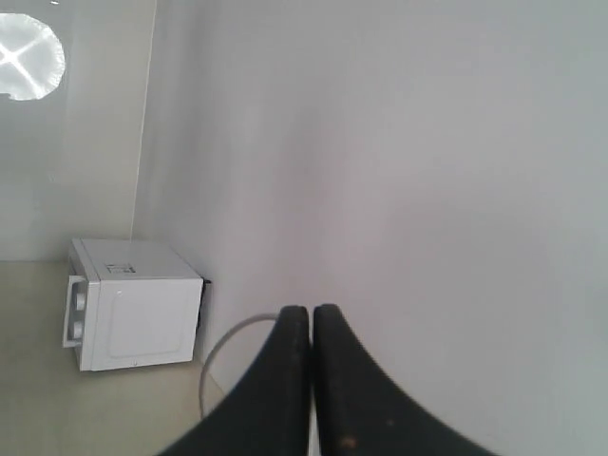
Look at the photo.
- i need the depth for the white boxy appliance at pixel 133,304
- 1.25 m
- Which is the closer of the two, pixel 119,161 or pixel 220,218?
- pixel 220,218
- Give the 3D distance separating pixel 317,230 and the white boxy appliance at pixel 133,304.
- 0.62 m
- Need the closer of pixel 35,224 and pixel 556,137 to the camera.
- pixel 556,137
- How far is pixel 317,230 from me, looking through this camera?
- 0.93 m
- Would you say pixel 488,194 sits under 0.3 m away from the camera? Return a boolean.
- false
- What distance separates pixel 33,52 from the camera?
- 1.92 m
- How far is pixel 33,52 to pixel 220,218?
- 1.22 m
